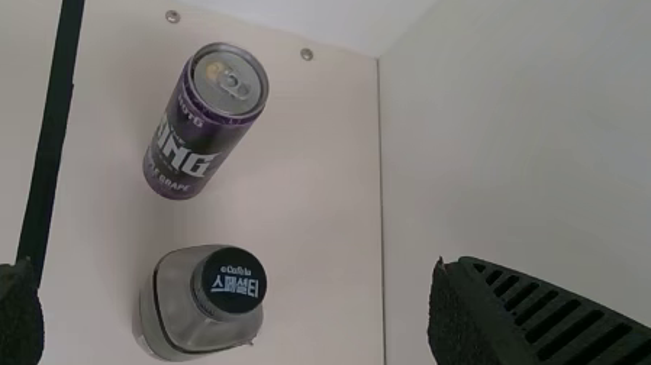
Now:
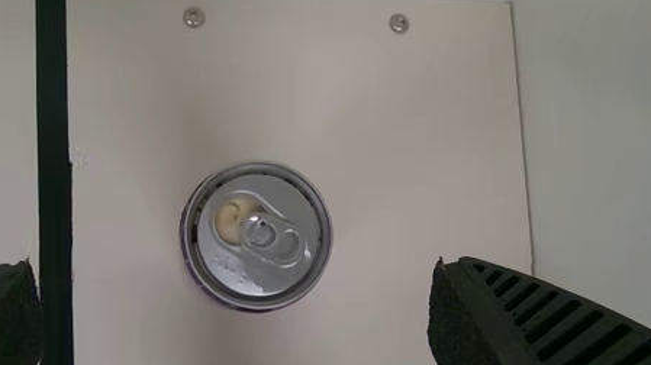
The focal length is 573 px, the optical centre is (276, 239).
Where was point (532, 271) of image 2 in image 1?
[381, 225]
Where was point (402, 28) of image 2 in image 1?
[309, 57]
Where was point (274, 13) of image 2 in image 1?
[226, 28]
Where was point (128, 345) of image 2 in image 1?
[94, 214]
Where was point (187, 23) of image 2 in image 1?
[168, 20]
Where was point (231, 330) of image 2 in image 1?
[171, 219]
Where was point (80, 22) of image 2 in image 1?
[94, 1]
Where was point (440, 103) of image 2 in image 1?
[328, 107]
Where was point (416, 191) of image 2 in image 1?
[308, 157]
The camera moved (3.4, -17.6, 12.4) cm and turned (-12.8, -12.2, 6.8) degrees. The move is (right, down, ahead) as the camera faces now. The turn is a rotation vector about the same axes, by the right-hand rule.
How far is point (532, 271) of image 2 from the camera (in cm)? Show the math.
In image 1: (381, 225)
Lens distortion: small
With the camera's turn undone = (381, 225) rotated by (12.8, 12.2, -6.8) degrees = (510, 67)
Shift in y = 67 − 271 = -204 px
Pixels from centre = 67 − 239 = -172 px
Depth = (focal length × move down − pixels from centre × move ahead) ÷ shift = (573 × (-17.6) − (-172) × 12.4) ÷ (-204) = (-10084.8 − (-2132.8)) ÷ (-204) = -7952 ÷ (-204) = 39.0 cm
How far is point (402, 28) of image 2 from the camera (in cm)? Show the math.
In image 1: (309, 57)
Lens distortion: small
With the camera's turn undone = (309, 57) rotated by (12.8, 12.2, -6.8) degrees = (412, -118)
Shift in y = -118 − 28 = -146 px
Pixels from centre = -118 − 239 = -357 px
Depth = (focal length × move down − pixels from centre × move ahead) ÷ shift = (573 × (-17.6) − (-357) × 12.4) ÷ (-146) = (-10084.8 − (-4426.8)) ÷ (-146) = -5658 ÷ (-146) = 38.8 cm
